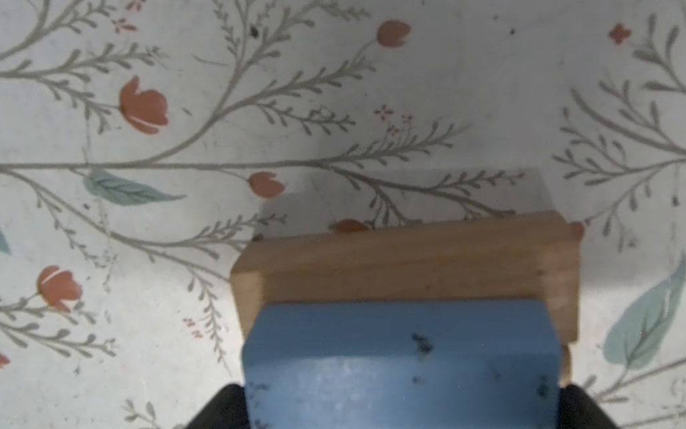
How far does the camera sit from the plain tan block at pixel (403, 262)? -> The plain tan block at pixel (403, 262) has a depth from the camera of 3.7 inches.
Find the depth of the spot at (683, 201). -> The spot at (683, 201) has a depth from the camera of 3.7 inches.
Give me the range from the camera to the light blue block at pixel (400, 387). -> The light blue block at pixel (400, 387) is at a depth of 3.5 inches.
